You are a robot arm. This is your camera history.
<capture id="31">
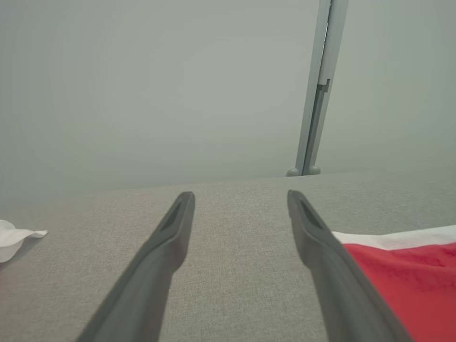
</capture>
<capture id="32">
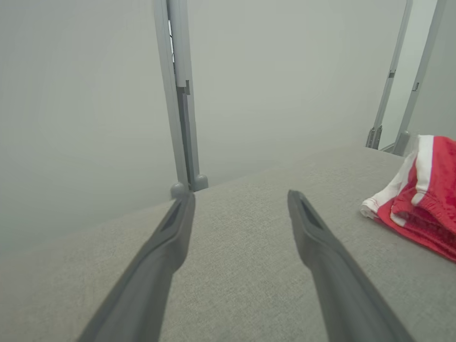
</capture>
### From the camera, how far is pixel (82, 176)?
52.0 cm

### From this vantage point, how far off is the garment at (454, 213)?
22.4 cm

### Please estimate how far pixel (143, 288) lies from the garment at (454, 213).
31.1 cm

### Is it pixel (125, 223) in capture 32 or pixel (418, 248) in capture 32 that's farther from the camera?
pixel (125, 223) in capture 32

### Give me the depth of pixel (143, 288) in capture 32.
6.1 cm

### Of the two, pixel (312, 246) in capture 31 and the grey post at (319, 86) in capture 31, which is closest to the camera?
pixel (312, 246) in capture 31

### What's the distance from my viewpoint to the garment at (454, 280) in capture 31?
19.5 cm

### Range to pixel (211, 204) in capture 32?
34.6 cm

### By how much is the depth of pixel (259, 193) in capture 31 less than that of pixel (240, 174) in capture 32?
42.1 cm

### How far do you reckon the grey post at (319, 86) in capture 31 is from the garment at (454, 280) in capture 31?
55.4 cm

